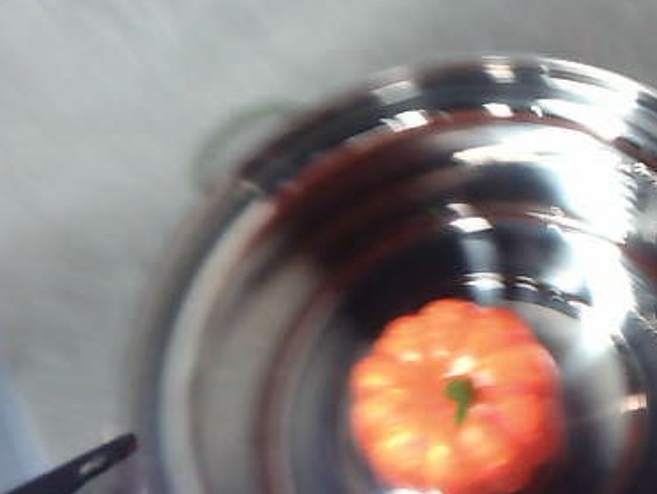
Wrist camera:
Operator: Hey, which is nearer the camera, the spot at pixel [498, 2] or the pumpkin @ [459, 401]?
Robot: the pumpkin @ [459, 401]
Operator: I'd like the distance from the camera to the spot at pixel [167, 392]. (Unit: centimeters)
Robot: ~29.8 cm
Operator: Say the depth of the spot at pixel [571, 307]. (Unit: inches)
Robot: ~14.3 in
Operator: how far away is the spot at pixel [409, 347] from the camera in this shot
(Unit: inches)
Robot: ~11.9 in
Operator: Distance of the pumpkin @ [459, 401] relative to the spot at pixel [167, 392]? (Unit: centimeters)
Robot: ~10.7 cm
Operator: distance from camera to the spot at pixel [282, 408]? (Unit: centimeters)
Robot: ~33.5 cm
